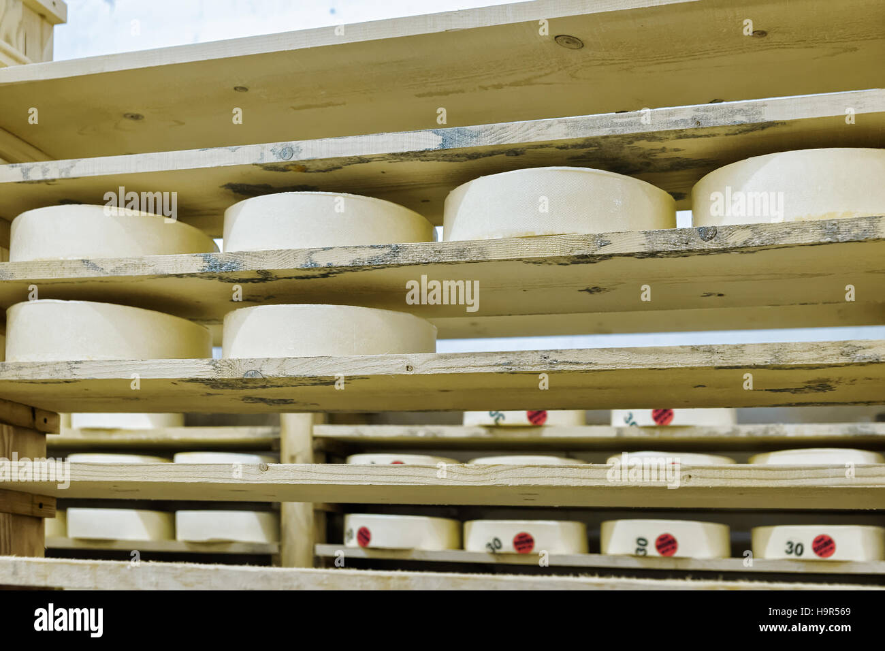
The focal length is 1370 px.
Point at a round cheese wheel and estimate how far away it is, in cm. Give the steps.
Position in the image: (554, 205)
Edge pixels: (444, 208), (672, 201)
Size in pixels = √((672 - 444)² + (208 - 201)²) = 228 px
Actual size ≈ 35.3 cm
Distance = focal length · actual size / size in pixels = 1370 · 35.3 / 228 = 212.1 cm
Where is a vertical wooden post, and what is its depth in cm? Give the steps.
Position in the image: (299, 513)
Edge pixels: (297, 414), (299, 566)
Size in pixels = √((299 - 297)² + (566 - 414)²) = 152 px
Actual size ≈ 36.8 cm
Distance = focal length · actual size / size in pixels = 1370 · 36.8 / 152 = 331.7 cm
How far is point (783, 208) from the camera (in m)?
2.068
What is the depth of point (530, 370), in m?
2.080
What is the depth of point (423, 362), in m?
2.101
